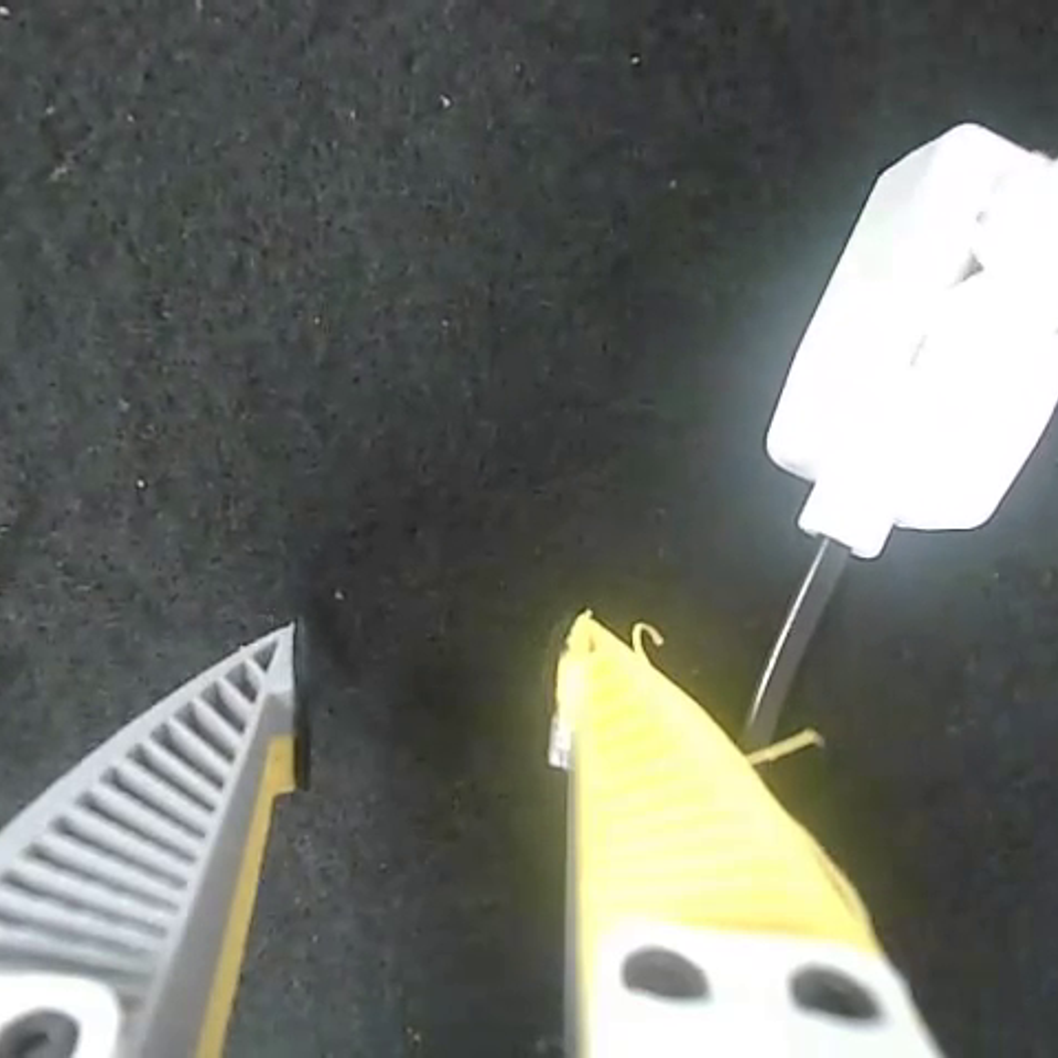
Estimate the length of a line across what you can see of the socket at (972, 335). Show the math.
Actual size ≈ 5.4 cm
Edges: (868, 558), (1056, 159)
Apparent size = √((1056 − 868)² + (558 − 159)²) = 441 px
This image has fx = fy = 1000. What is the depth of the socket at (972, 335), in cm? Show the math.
Distance from the camera = focal length × actual size ÷ apparent size = 1000 × 5.4 ÷ 441 = 12.2 cm
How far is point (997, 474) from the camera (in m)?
0.132
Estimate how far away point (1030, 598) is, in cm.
14.9
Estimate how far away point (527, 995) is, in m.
0.144
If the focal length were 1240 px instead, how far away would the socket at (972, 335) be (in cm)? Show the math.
Distance from the camera = focal length × actual size ÷ apparent size = 1240 × 5.4 ÷ 441 = 15.2 cm
